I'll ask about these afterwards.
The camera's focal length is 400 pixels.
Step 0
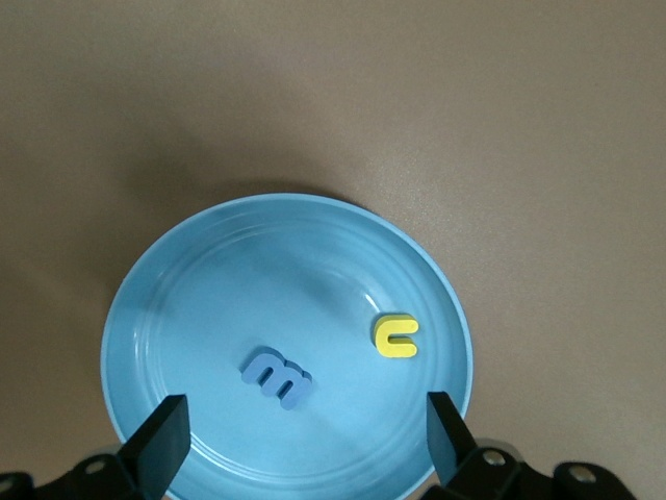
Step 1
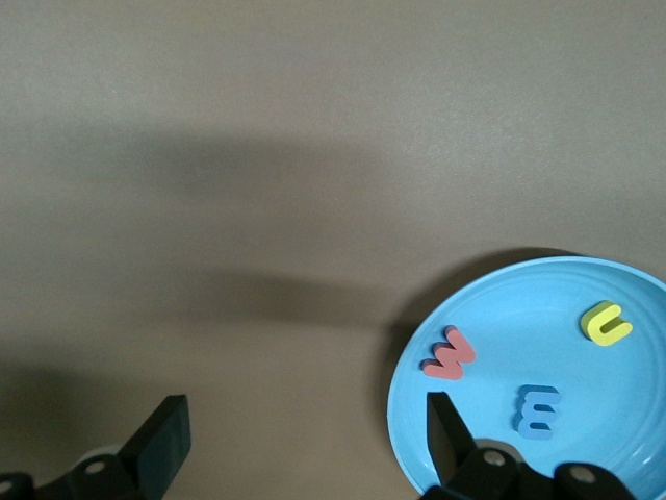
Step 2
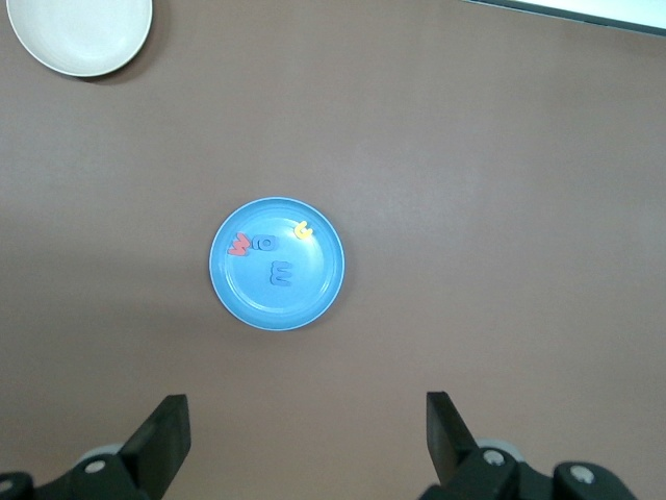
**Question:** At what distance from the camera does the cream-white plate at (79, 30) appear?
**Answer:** Roughly 58.2 centimetres from the viewpoint.

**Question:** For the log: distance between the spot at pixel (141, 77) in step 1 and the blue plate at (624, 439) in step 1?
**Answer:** Looks like 38.5 centimetres.

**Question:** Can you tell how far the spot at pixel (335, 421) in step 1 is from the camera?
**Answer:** 28.3 centimetres, roughly.

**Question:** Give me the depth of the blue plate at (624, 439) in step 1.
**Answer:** Its depth is about 26.8 centimetres.

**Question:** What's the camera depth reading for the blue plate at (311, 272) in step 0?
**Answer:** 22.4 centimetres.

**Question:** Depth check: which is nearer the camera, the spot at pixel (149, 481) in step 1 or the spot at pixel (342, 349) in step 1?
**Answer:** That's the spot at pixel (149, 481) in step 1.

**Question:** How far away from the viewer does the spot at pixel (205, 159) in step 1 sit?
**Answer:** About 24.4 centimetres from the camera.

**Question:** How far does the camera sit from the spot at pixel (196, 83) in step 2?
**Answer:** Around 59.7 centimetres.

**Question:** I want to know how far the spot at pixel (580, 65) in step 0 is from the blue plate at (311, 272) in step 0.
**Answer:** It's about 18.1 centimetres.

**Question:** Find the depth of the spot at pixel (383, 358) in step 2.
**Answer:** Approximately 62.9 centimetres.

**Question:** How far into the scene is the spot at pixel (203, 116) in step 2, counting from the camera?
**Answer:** I'd estimate 60.0 centimetres.

